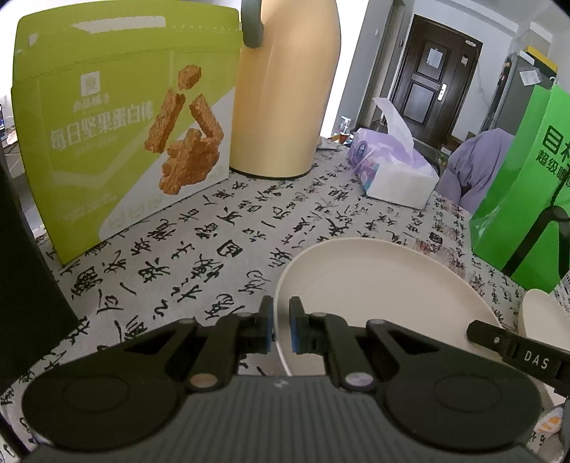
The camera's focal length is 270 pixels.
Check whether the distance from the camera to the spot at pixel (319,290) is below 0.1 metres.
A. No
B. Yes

A

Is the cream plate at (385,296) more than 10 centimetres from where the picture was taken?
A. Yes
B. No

A

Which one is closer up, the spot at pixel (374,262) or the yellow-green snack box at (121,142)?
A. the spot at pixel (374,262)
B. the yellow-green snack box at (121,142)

B

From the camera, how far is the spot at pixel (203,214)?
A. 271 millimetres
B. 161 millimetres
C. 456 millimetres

A

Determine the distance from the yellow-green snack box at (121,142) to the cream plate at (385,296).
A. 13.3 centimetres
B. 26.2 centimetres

B

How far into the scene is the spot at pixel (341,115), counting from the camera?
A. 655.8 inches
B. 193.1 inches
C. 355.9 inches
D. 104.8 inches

D

